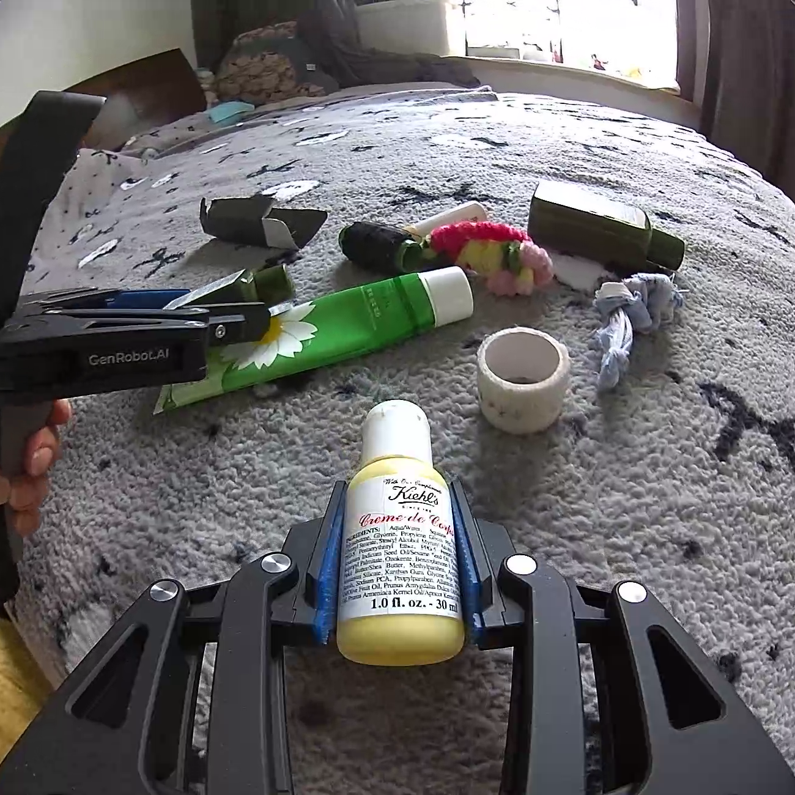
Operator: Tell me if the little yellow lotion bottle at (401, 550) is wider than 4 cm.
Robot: No
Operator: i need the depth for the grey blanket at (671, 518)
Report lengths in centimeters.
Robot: Roughly 10.1 cm.
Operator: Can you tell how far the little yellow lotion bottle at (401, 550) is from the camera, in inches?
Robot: The depth is 3.2 in.
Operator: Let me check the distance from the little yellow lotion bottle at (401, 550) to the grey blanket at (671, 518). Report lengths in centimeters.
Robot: ~9.7 cm
